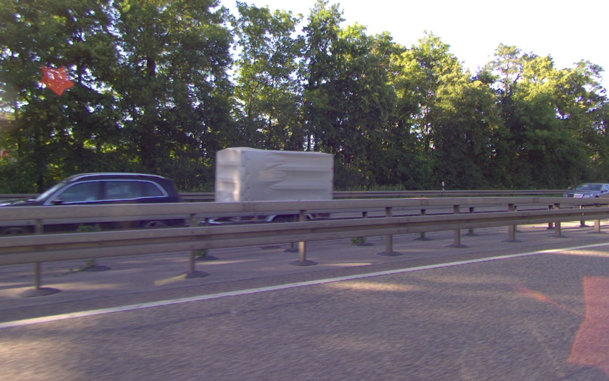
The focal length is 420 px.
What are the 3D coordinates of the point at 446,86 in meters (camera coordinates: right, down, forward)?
(11.12, -7.87, 33.74)

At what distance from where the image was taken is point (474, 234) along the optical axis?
11.6 m

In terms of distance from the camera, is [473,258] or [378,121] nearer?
[473,258]

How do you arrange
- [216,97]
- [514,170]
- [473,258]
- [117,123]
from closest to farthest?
1. [473,258]
2. [117,123]
3. [216,97]
4. [514,170]

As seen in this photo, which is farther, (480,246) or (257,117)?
(257,117)

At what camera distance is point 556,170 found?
4305 centimetres

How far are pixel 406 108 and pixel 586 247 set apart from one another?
23606 millimetres

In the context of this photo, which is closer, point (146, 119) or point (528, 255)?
point (528, 255)

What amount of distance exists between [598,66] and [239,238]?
5342 cm

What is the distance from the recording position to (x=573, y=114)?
140ft

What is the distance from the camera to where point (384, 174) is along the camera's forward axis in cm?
3364

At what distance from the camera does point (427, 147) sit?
37.8 meters

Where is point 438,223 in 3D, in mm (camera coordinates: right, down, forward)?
(2657, 624, 8724)

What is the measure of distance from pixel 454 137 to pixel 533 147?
9.54 m

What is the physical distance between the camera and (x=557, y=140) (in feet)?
126

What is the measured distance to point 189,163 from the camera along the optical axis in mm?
23142

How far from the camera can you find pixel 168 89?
23713 millimetres

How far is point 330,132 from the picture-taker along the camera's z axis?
2748 cm

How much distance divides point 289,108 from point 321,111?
4.07m

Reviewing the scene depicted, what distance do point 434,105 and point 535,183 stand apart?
13380mm

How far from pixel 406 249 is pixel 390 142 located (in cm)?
2534

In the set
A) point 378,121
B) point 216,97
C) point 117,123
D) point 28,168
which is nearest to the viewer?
point 28,168

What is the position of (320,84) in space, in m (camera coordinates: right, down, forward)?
(1.05, -6.72, 27.56)
